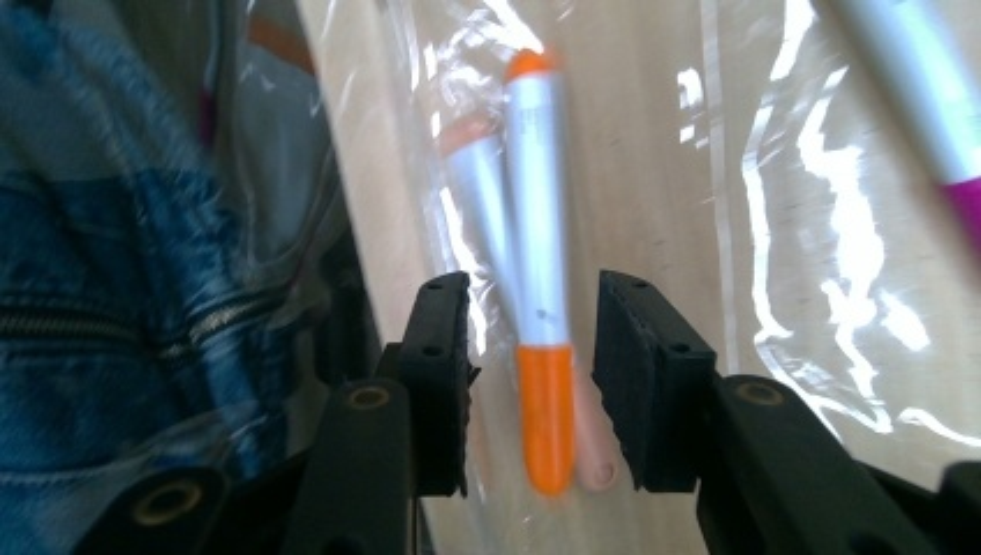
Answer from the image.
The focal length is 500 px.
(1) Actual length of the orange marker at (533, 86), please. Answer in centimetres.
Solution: 15.0cm.
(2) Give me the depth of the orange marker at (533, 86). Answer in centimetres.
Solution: 16.1cm.
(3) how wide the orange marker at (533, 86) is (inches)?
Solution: 0.7in.
